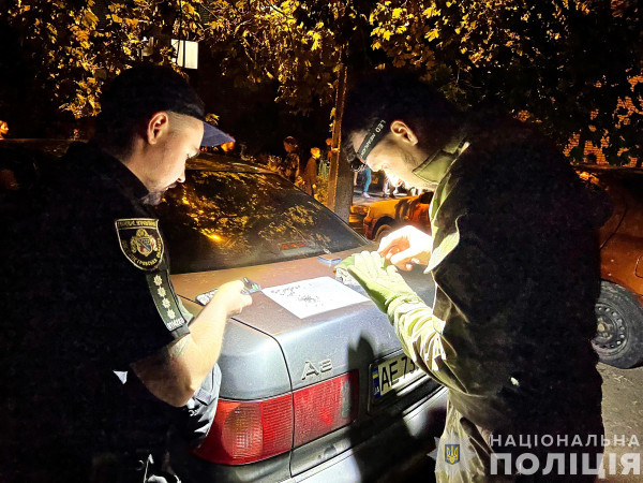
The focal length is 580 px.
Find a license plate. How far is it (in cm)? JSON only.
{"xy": [392, 375], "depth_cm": 160.0}
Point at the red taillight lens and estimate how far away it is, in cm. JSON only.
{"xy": [280, 422], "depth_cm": 135.4}
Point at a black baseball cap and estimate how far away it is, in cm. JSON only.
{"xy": [155, 99], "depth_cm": 117.3}
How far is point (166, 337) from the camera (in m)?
1.066
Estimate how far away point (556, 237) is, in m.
1.105
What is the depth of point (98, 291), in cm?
103.5
